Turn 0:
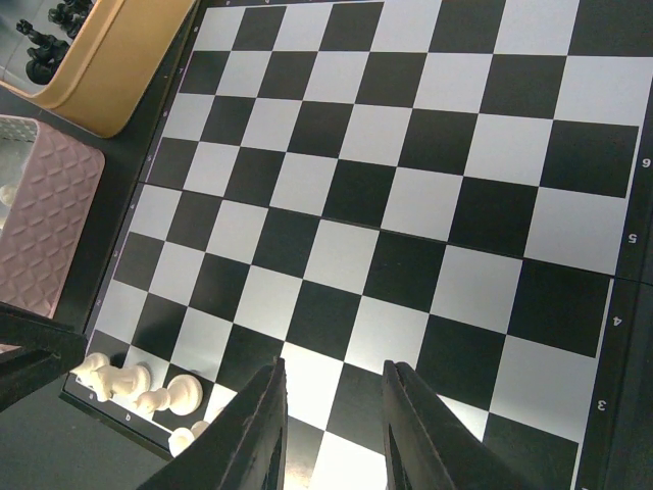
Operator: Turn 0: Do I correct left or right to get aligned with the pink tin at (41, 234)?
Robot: The side of the gripper that the pink tin at (41, 234) is on is the left.
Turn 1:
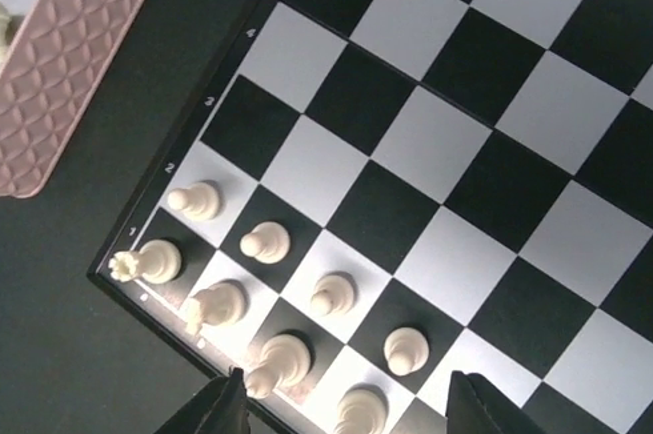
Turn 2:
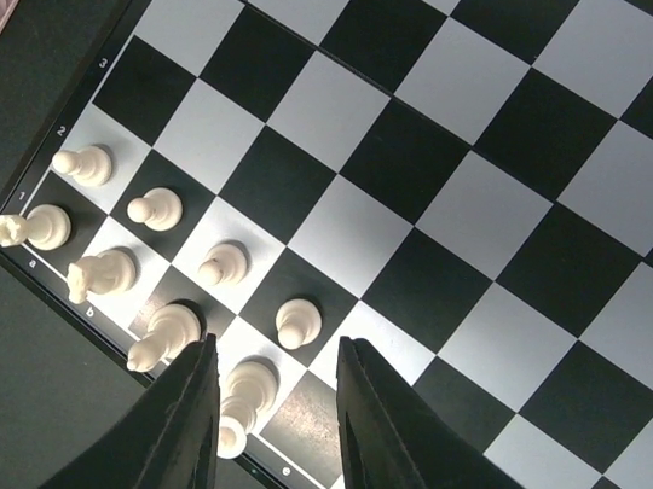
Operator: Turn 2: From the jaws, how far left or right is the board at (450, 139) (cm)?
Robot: The sideways correction needed to align the end effector with the board at (450, 139) is 5.8 cm right.
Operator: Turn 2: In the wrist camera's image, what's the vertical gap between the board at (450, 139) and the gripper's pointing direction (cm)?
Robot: In tool coordinates, the vertical delta from the gripper's pointing axis to the board at (450, 139) is 2.1 cm up.
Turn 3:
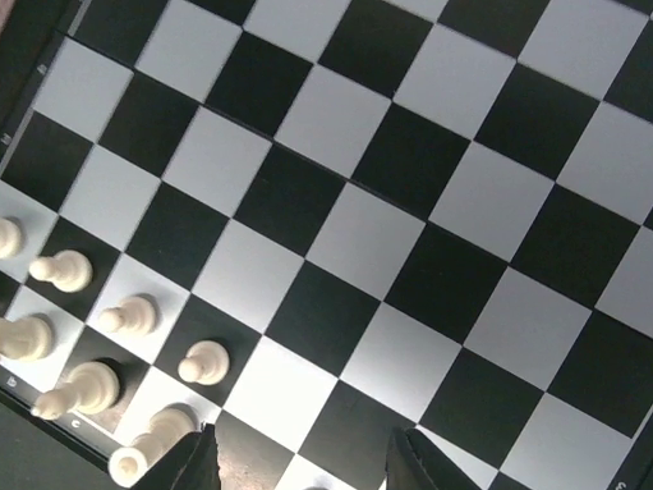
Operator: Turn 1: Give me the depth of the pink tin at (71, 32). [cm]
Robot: The distance between the lens and the pink tin at (71, 32) is 20.8 cm.
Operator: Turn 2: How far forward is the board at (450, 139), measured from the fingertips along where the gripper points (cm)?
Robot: The axial distance from the jaws to the board at (450, 139) is 8.1 cm.
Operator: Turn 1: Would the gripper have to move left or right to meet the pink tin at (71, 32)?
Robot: With the gripper as reference, the pink tin at (71, 32) sits to the left.
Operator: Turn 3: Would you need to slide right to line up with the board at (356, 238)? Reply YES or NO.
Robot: YES
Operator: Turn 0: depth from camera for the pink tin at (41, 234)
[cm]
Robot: From the lens, the pink tin at (41, 234) is about 27.2 cm away.
